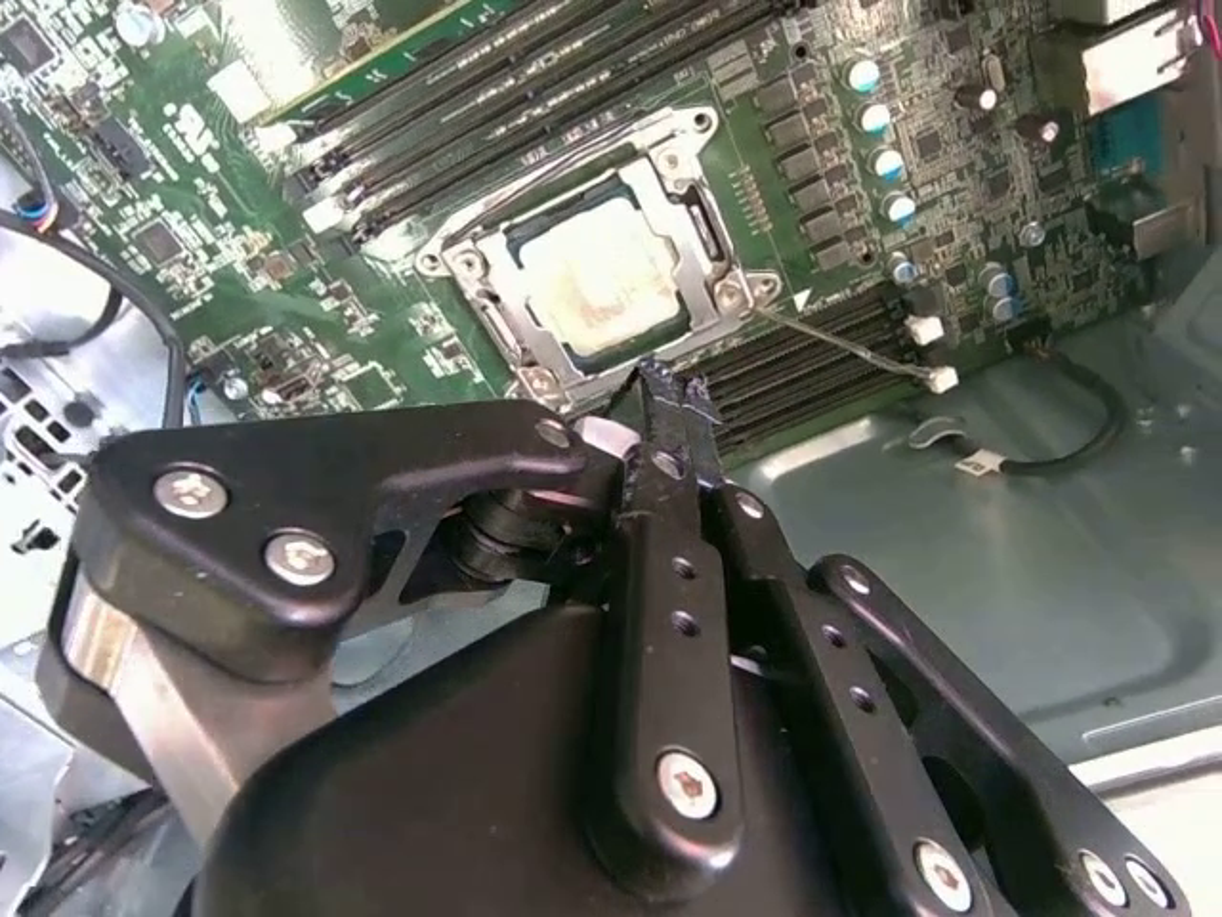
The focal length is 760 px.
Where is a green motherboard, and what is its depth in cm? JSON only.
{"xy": [340, 180], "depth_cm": 22.3}
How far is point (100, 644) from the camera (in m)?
0.070
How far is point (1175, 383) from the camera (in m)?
0.203
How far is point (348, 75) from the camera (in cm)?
18.5
